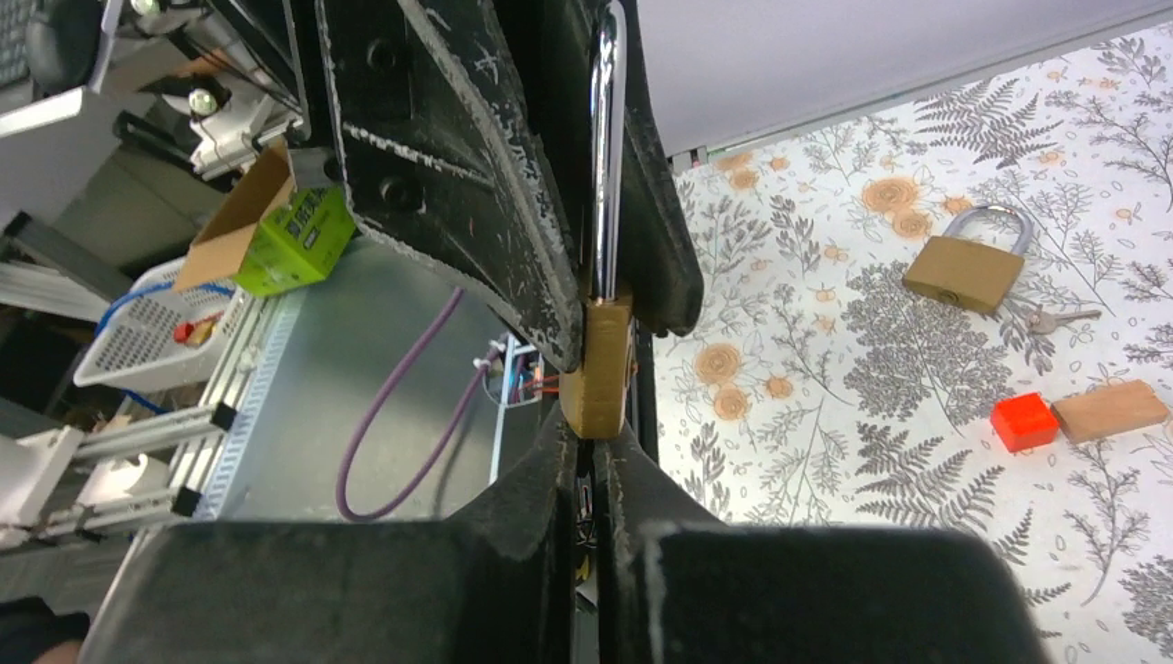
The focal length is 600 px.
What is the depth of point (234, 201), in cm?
82.9
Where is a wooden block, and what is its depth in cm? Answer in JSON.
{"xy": [1118, 408], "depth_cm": 35.7}
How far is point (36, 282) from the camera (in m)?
1.86
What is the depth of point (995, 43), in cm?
62.2
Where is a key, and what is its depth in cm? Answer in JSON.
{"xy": [1045, 321], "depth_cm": 41.5}
